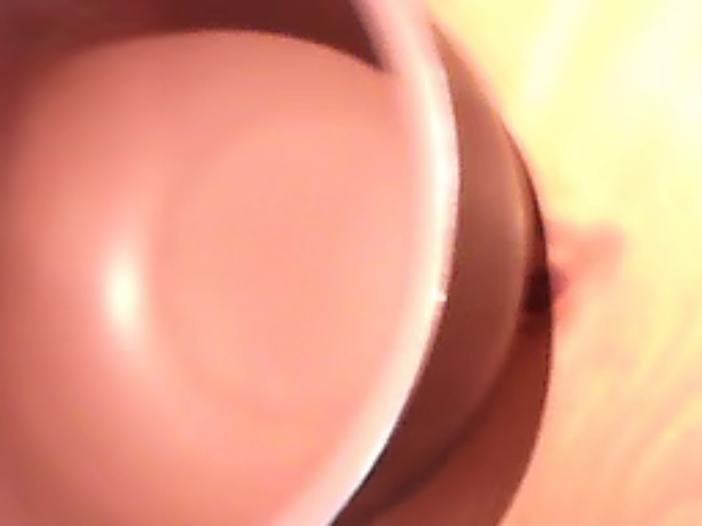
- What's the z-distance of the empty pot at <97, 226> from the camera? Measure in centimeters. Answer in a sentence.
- The image puts the empty pot at <97, 226> at a depth of 37.9 cm.
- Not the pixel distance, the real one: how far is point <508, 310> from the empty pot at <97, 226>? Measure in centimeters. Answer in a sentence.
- The Euclidean distance from point <508, 310> to the empty pot at <97, 226> measures 12.9 cm.
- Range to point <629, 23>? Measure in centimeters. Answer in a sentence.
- From the viewpoint of this photo, point <629, 23> is 33.7 cm away.
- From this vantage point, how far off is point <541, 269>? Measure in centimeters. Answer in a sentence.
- From the lens, point <541, 269> is about 33.8 cm away.
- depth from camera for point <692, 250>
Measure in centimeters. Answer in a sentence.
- The depth of point <692, 250> is 32.0 cm.
